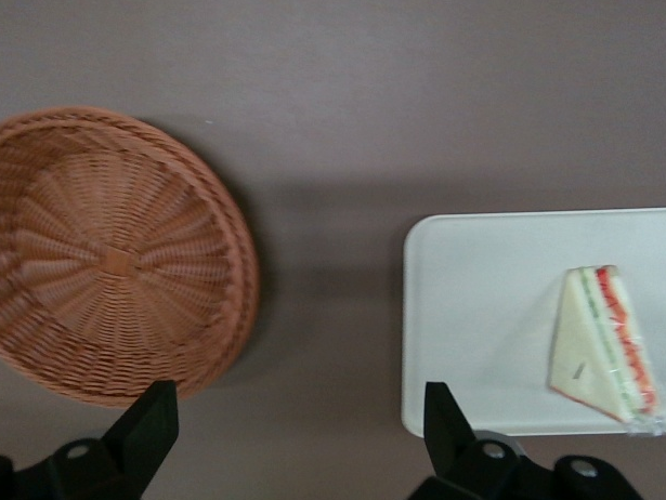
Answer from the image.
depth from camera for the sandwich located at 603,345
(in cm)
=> About 38.4 centimetres
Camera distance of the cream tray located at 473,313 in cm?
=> About 44.6 centimetres
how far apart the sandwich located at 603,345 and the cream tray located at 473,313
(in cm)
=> About 12.0 centimetres
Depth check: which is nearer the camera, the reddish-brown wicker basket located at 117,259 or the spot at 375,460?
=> The reddish-brown wicker basket located at 117,259
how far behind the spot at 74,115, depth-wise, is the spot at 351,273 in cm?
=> About 9.4 centimetres
